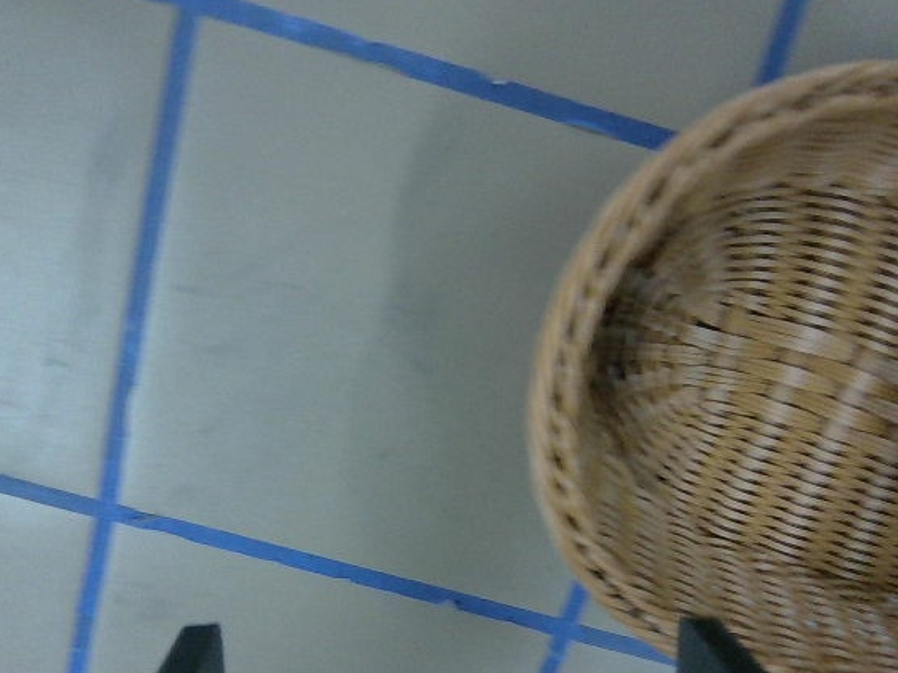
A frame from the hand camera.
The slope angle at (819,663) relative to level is 73 deg.
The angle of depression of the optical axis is 76 deg.
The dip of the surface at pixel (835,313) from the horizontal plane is 3 deg.
